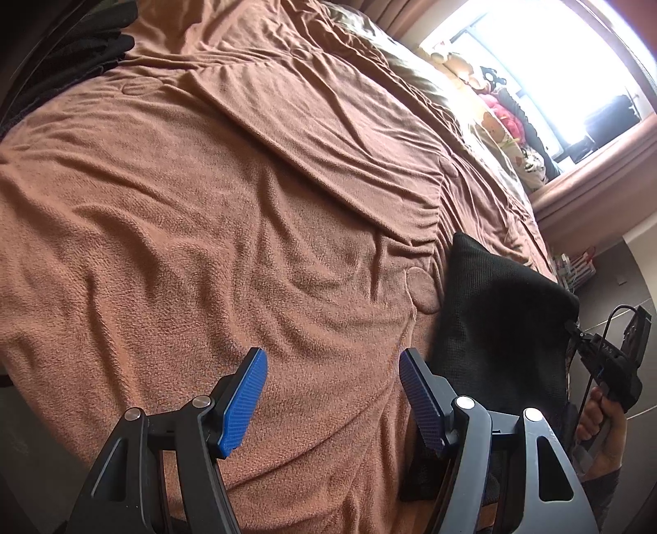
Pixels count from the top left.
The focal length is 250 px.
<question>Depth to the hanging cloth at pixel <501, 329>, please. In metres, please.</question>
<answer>Around 0.217 m.</answer>
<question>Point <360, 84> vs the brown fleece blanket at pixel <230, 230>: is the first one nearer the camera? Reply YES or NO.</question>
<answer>NO</answer>
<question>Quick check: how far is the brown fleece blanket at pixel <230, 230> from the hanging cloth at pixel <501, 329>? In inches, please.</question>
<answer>Estimated: 10.6 in.</answer>
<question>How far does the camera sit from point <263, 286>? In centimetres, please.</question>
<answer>Its depth is about 15.5 cm.</answer>
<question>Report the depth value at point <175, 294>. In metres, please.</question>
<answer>It's about 0.123 m away.</answer>
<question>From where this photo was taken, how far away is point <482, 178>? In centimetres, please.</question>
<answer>Point <482, 178> sits about 50.5 cm away.</answer>
